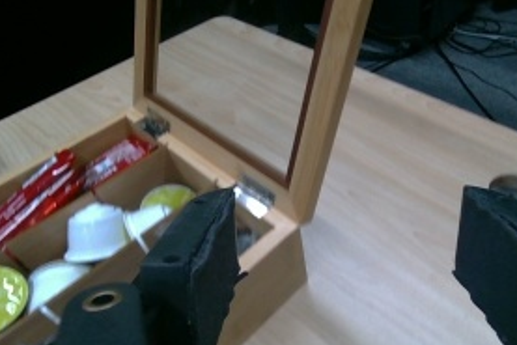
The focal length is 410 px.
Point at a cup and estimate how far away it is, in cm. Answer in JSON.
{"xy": [97, 237], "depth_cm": 29.2}
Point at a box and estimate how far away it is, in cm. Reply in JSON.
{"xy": [198, 159], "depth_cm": 33.0}
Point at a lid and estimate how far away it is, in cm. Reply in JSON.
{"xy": [245, 92], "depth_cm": 32.4}
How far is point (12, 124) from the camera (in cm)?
50.4
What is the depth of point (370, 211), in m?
0.38
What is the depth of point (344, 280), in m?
0.33
